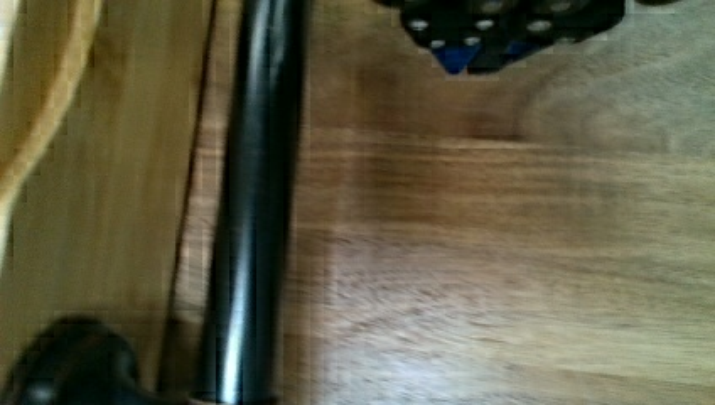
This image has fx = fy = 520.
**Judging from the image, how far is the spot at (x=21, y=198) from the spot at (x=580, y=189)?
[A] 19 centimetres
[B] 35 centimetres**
[A] 19 centimetres

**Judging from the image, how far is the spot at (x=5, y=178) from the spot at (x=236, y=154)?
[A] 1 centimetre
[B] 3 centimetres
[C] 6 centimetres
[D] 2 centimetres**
[C] 6 centimetres

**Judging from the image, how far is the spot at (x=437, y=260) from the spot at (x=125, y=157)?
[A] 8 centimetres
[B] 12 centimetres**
[B] 12 centimetres

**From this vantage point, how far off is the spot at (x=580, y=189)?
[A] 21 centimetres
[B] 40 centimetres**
[A] 21 centimetres

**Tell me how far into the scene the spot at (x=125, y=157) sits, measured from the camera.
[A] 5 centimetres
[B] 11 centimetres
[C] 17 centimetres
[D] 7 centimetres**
[C] 17 centimetres

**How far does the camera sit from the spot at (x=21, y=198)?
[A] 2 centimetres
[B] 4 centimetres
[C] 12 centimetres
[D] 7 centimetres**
[C] 12 centimetres

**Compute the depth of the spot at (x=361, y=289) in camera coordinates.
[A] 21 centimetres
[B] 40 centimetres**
[A] 21 centimetres

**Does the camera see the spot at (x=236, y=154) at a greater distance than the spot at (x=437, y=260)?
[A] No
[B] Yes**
[A] No

